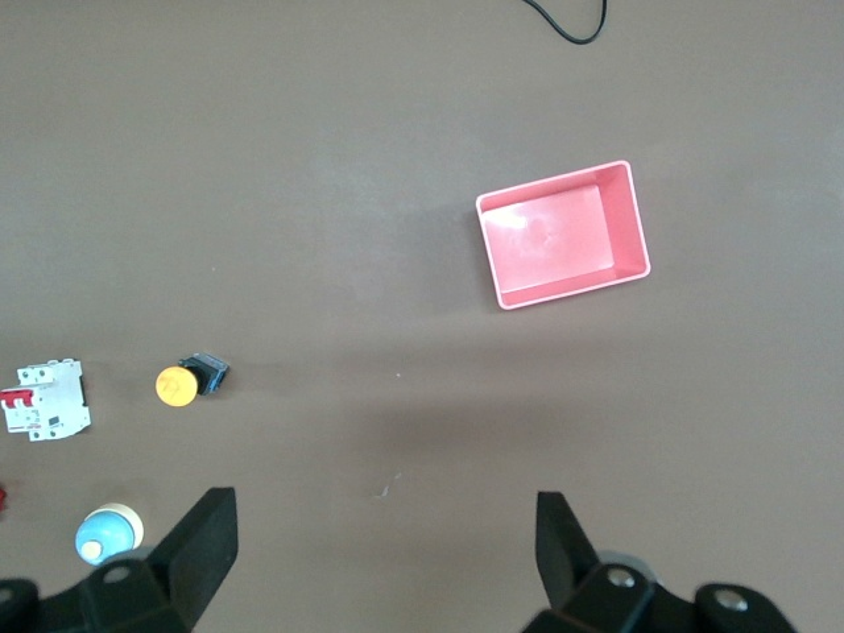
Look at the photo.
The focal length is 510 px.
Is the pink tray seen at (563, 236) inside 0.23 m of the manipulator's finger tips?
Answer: No.
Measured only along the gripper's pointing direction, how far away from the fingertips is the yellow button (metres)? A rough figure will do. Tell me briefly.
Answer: Approximately 0.32 m.
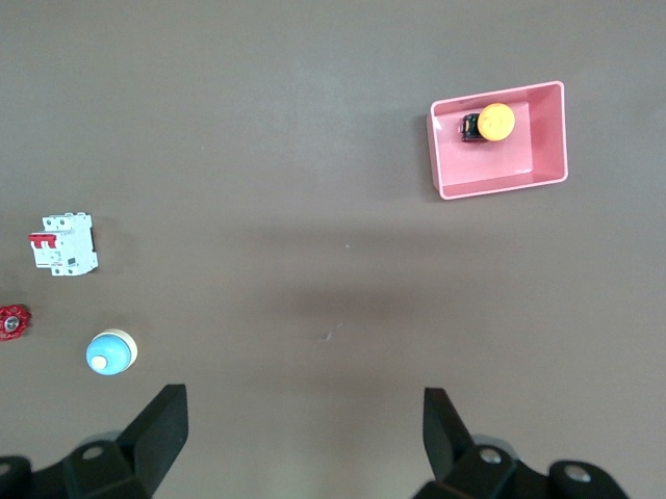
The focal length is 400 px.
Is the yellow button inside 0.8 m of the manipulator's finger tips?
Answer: Yes.
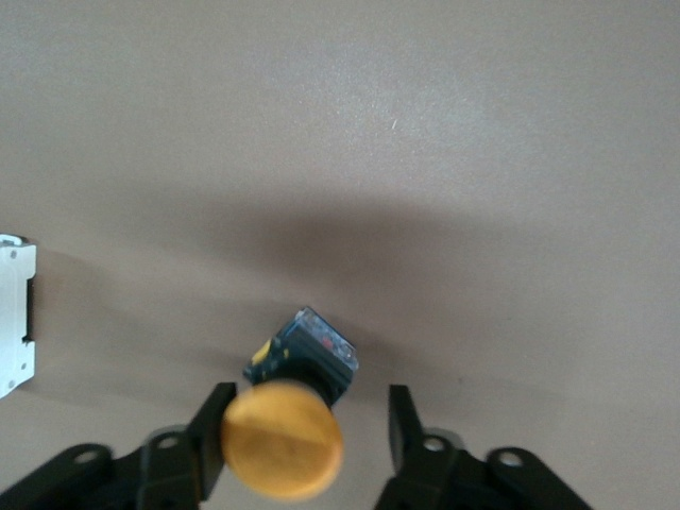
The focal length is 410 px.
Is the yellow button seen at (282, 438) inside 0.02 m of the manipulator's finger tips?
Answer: No.
